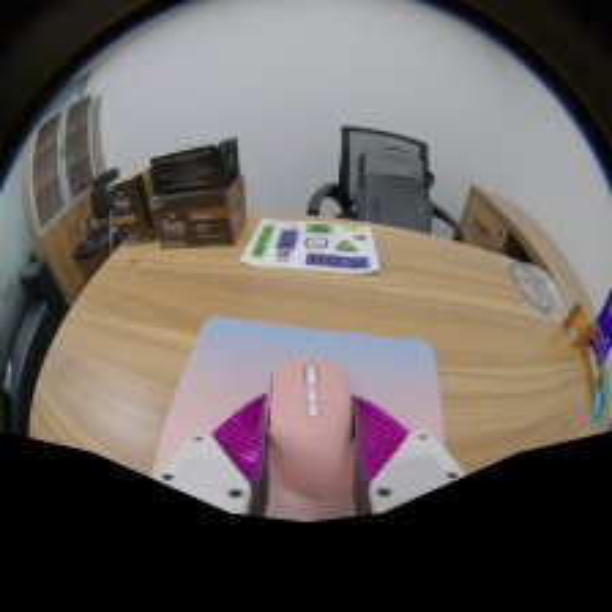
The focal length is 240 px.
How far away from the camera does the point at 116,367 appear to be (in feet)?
0.70

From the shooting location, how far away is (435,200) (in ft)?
4.37

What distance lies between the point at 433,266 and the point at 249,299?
0.967ft

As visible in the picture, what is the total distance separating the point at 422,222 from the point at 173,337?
96.5 centimetres

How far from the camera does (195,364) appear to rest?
225 millimetres

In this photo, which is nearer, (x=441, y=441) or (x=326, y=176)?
(x=441, y=441)

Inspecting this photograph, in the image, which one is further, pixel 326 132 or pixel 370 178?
pixel 326 132

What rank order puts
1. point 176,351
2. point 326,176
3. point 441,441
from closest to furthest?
1. point 441,441
2. point 176,351
3. point 326,176

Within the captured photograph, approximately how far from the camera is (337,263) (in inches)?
13.59

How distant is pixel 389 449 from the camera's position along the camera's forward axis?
0.291 ft

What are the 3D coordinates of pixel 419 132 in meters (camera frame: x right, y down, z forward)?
(0.682, -1.043, 1.026)

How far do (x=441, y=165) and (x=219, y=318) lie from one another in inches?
62.38

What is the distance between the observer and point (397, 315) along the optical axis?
282 mm

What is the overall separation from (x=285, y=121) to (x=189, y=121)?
2.243ft

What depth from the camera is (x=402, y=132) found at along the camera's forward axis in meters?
1.06

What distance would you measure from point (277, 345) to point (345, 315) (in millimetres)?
89

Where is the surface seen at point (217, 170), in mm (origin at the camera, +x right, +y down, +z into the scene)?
(-129, -195, 289)

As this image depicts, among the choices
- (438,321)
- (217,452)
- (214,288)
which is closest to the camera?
(217,452)

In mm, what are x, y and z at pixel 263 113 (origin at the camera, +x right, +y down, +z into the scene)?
(-261, -1171, 1082)

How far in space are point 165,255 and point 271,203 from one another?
52.98 inches

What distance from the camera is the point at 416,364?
0.757ft

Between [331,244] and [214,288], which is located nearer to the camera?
[214,288]

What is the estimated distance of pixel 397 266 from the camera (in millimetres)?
351
